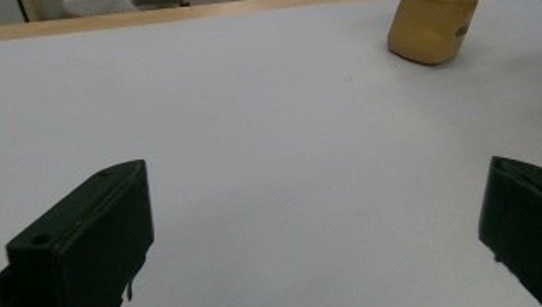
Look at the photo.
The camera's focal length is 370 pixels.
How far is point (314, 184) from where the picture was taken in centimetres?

22.8 cm

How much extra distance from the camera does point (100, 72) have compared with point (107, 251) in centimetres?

24.0 cm

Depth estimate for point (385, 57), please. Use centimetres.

36.7 cm

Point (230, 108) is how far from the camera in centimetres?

28.3 cm

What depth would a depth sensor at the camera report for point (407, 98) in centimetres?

31.0 cm

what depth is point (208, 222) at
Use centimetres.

20.2 cm

